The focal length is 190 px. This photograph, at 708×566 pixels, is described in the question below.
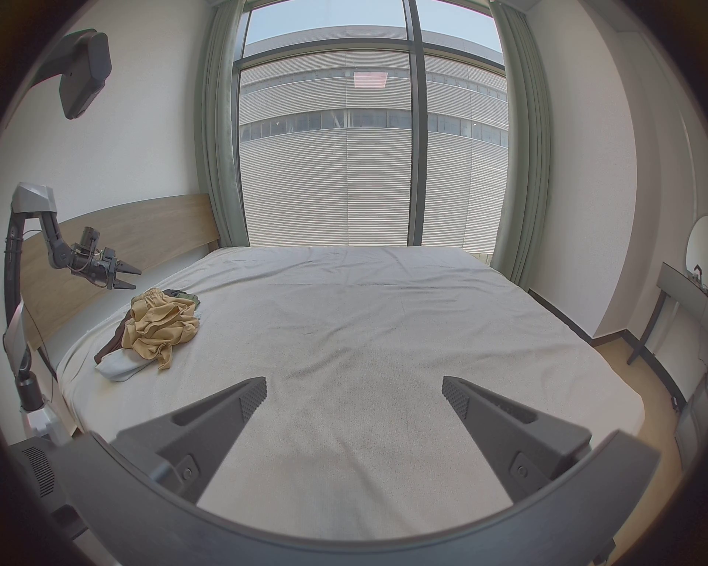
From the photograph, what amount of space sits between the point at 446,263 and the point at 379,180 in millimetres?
812

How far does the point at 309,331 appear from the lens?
0.513 m

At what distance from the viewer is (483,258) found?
1.443 meters

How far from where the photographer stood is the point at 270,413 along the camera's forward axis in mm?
295

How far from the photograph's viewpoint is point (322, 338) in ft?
1.602

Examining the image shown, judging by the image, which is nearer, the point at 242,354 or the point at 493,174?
the point at 242,354

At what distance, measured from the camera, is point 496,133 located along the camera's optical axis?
3.345 ft

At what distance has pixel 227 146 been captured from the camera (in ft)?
3.490

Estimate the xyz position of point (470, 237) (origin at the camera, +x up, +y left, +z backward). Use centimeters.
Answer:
(37.8, -94.9, -138.3)

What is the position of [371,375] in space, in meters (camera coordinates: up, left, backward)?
(-0.191, -0.037, -0.375)

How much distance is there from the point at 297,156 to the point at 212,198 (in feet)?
2.454

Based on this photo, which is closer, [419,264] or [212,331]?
[212,331]

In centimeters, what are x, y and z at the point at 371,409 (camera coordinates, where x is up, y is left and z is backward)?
(-22.4, -3.1, -30.4)

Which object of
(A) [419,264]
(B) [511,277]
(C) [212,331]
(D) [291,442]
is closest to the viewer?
(D) [291,442]

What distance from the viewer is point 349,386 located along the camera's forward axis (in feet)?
1.154

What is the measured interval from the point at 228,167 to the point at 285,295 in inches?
47.82

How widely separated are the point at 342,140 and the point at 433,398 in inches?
62.69

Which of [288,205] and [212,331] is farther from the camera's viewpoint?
[288,205]

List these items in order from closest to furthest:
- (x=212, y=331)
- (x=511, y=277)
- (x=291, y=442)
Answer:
1. (x=291, y=442)
2. (x=212, y=331)
3. (x=511, y=277)

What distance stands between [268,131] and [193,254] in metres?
1.121

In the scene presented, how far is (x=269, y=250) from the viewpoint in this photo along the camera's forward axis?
1287 mm

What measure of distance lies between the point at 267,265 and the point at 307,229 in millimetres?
600

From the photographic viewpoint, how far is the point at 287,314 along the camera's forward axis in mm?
592
